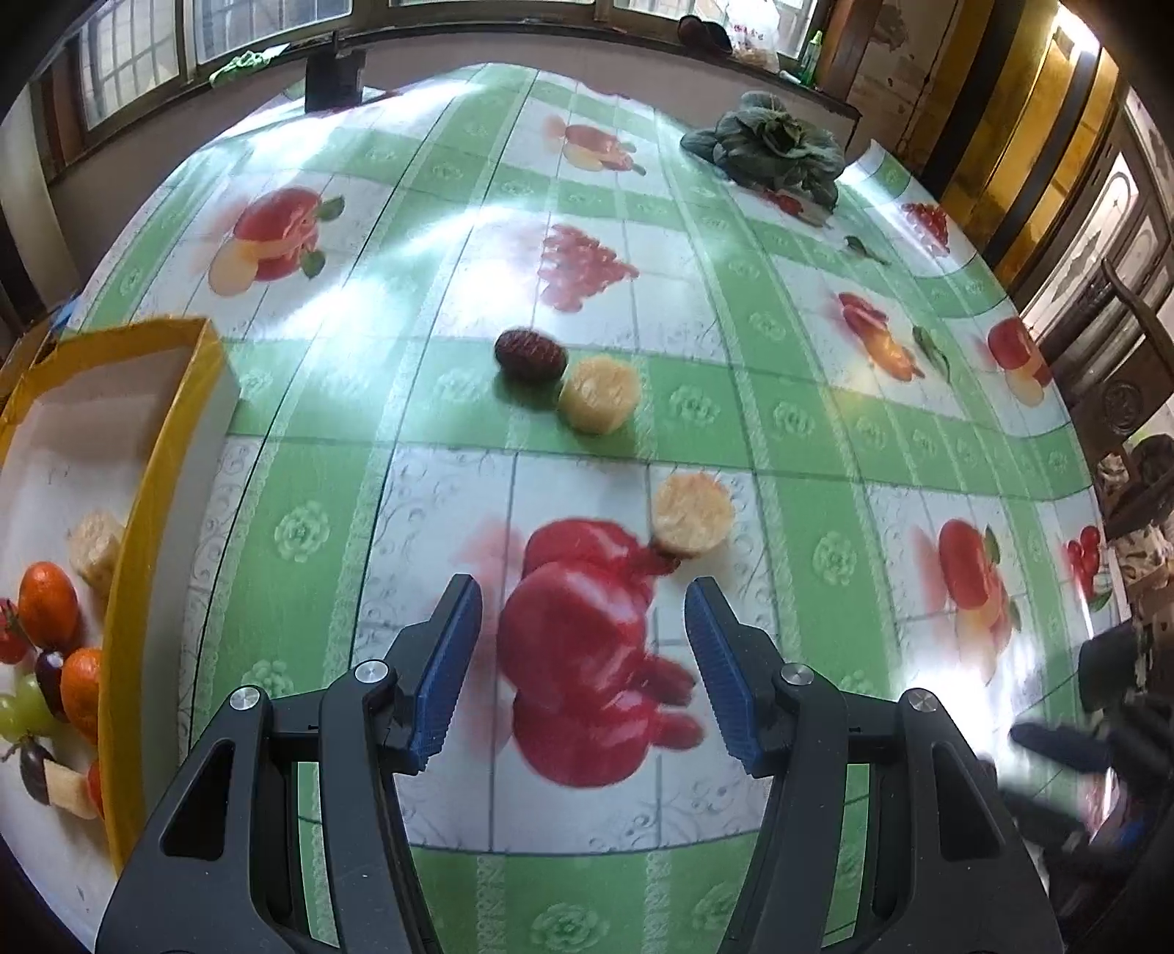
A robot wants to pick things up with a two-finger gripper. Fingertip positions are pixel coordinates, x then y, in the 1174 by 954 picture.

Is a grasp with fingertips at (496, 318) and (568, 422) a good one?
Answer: No

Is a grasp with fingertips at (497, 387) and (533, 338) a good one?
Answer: Yes

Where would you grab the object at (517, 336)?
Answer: [[449, 379], [602, 354]]

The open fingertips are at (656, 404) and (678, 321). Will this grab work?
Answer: No

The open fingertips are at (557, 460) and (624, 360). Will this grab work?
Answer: Yes

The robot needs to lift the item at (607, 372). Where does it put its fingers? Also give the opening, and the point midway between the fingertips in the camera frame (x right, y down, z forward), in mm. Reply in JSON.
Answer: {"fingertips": [[507, 426], [674, 391]], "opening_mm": 72, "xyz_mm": [6, -28, 174]}

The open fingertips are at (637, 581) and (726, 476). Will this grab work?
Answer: Yes

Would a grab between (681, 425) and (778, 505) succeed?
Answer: No

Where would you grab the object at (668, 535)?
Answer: [[631, 477], [740, 564]]

